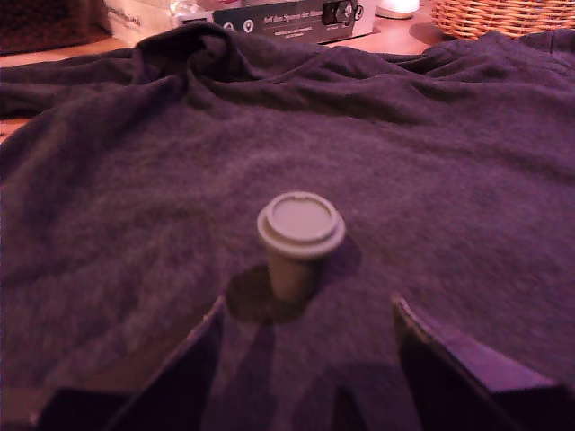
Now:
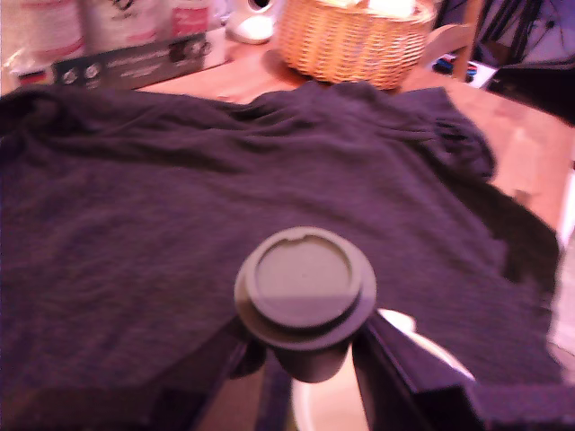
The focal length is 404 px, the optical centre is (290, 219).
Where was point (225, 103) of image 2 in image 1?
[391, 55]
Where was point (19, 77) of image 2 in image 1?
[183, 21]
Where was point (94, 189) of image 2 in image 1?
[262, 132]
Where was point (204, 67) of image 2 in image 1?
[352, 35]
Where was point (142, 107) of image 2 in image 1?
[305, 54]
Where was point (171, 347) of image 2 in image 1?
[389, 303]
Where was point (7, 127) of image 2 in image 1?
[173, 67]
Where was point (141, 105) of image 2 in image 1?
[305, 52]
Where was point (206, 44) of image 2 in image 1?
[358, 7]
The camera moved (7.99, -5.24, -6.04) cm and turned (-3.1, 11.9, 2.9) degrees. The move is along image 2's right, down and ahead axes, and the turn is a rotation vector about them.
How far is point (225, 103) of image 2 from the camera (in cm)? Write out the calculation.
In image 1: (391, 55)
Lens distortion: small
With the camera's turn undone = (391, 55) rotated by (3.1, -11.9, -2.9) degrees = (298, 31)
Parallax in x = 298 - 225 = 73 px
Pixels from centre = 298 - 290 = 8 px
Depth = (focal length * move right - pixels from centre * move ahead) / parallax = (404 * 7.99 - 8 * (-6.04)) / 73 = (3227.96 - (-48.32)) / 73 = 3276.28 / 73 = 44.9 cm
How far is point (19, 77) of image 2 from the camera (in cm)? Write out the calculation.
In image 1: (183, 21)
Lens distortion: small
With the camera's turn undone = (183, 21) rotated by (3.1, -11.9, -2.9) degrees = (69, -17)
Parallax in y = -17 - 77 = -94 px
Pixels from centre = -17 - 219 = -236 px
Depth = (focal length * move down - pixels from centre * move ahead) / parallax = (404 * (-5.24) - (-236) * (-6.04)) / (-94) = (-2116.96 - 1425.44) / (-94) = -3542.4 / (-94) = 37.7 cm
